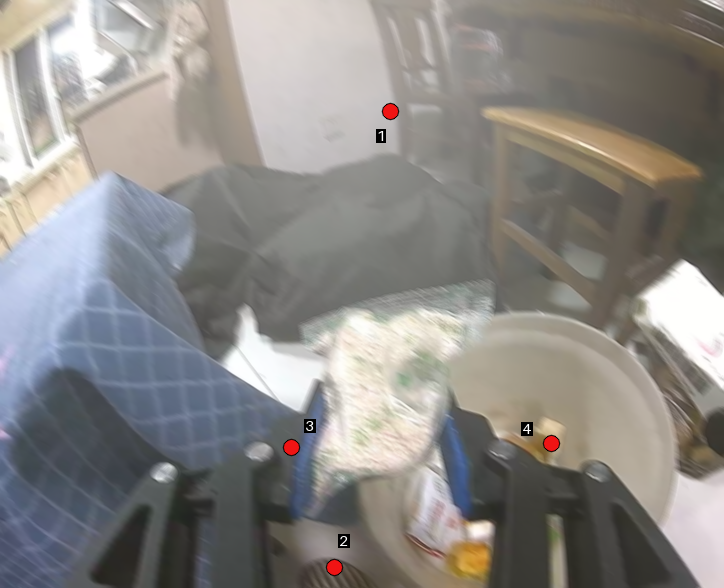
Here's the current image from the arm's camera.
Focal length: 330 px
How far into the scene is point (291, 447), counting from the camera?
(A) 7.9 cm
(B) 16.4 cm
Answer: (A) 7.9 cm
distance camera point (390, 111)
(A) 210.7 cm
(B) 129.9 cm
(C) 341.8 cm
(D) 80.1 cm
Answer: (B) 129.9 cm
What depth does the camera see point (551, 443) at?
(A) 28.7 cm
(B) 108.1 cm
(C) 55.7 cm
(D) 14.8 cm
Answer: (A) 28.7 cm
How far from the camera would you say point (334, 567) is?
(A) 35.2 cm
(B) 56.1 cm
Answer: (A) 35.2 cm
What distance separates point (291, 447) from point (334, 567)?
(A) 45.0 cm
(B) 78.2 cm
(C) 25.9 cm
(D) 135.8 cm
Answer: (A) 45.0 cm
